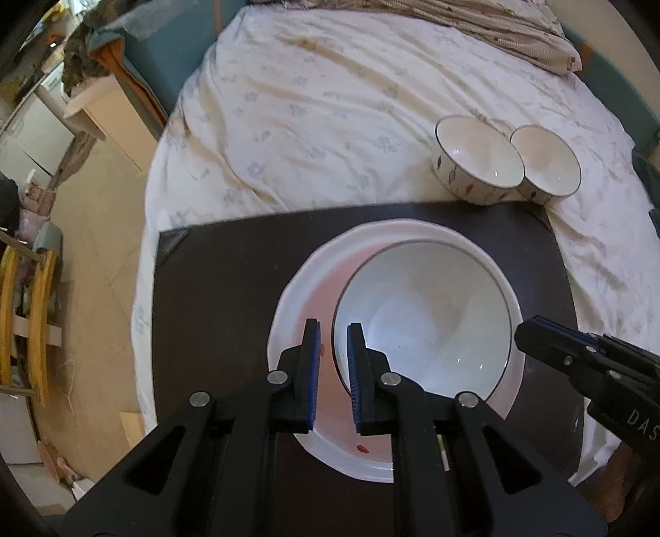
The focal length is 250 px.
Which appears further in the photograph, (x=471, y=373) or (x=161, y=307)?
(x=161, y=307)

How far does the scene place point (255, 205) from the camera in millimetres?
253

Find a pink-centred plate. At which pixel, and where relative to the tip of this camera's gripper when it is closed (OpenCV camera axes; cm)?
[303,290], offset (-2.0, -1.7, 4.7)

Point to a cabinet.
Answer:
(111, 123)

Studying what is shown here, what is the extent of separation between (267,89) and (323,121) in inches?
4.88

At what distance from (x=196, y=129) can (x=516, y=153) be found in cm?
41.8

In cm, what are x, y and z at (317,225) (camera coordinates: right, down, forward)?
(-1.4, -3.8, 24.4)

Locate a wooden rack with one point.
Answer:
(24, 321)

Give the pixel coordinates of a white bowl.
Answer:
(425,317)

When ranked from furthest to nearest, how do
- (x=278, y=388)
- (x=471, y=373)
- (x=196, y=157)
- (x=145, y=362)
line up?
(x=196, y=157) > (x=145, y=362) > (x=471, y=373) > (x=278, y=388)

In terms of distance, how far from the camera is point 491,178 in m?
0.255

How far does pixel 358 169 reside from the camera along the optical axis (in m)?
0.267

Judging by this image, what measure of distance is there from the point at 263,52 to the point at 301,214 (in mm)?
402

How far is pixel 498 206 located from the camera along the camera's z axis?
25.1 cm

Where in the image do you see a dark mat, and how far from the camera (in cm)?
(215, 298), 22.1 cm

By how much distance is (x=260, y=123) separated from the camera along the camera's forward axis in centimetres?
29.5

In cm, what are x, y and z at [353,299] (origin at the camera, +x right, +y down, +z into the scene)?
(1.2, 1.9, 14.1)

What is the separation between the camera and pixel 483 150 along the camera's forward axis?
10.24 inches

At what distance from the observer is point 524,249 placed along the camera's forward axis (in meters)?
0.232

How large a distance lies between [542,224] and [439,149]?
0.580ft

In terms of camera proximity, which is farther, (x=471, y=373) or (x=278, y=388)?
(x=471, y=373)

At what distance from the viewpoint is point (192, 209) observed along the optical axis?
0.253m
